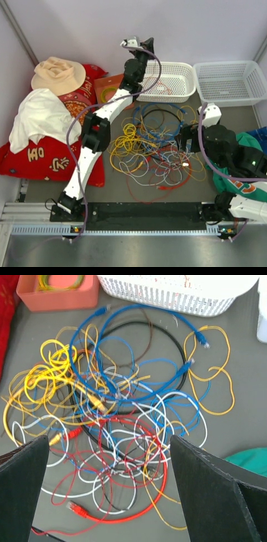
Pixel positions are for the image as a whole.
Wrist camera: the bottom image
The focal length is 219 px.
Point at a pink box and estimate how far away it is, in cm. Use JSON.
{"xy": [56, 297], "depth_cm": 50.1}
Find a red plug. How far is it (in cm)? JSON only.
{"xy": [78, 510], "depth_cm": 39.4}
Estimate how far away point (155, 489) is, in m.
0.391
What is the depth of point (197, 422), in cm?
41.1
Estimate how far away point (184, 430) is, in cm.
41.2
